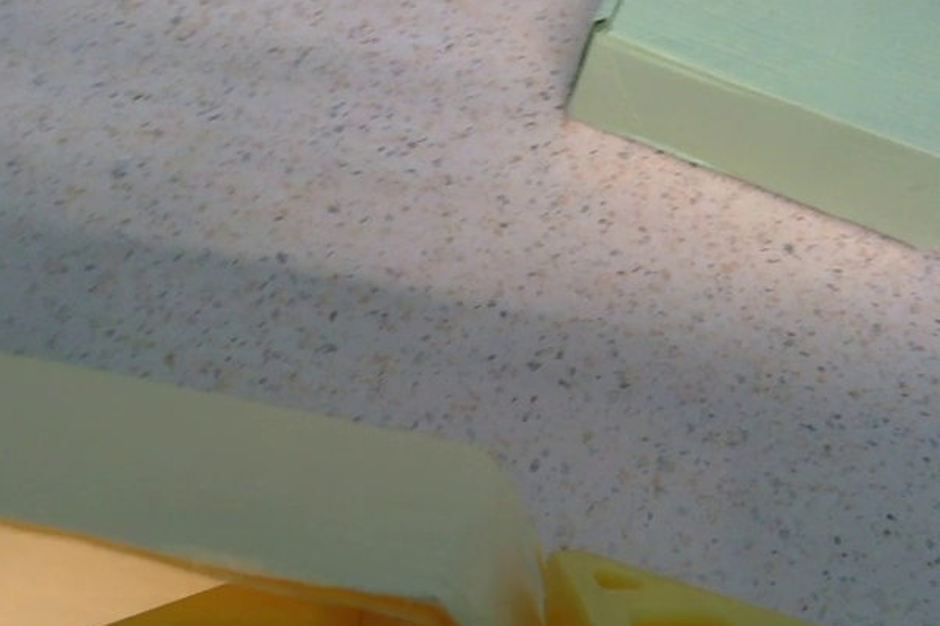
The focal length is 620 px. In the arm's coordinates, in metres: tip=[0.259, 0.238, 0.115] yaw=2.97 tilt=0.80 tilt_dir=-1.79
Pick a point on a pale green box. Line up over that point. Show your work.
Pale green box: pixel (791, 80)
Going straight down, the gripper lands at: (432, 575)
Error right in the picture ≈ 0.118 m
Error up in the picture ≈ 0.155 m
Picture right, in the arm's axes = (cos(yaw), sin(yaw)) = (cos(2.97), sin(2.97)) = (-0.985, 0.171)
Picture up, in the arm's axes = (-sin(yaw), cos(yaw)) = (-0.171, -0.985)
Move = error right * picture right + error up * picture up = 0.118 * (-0.985, 0.171) + 0.155 * (-0.171, -0.985) = (-0.143, -0.132) m
Goal = tip + move = (0.259, 0.238) + (-0.143, -0.132) = (0.116, 0.106) m
Length of the move = sqrt((-0.143)^2 + (-0.132)^2) = 0.195 m
Already lined up (within 0.02 m)? 0.195 >= 0.02, so no
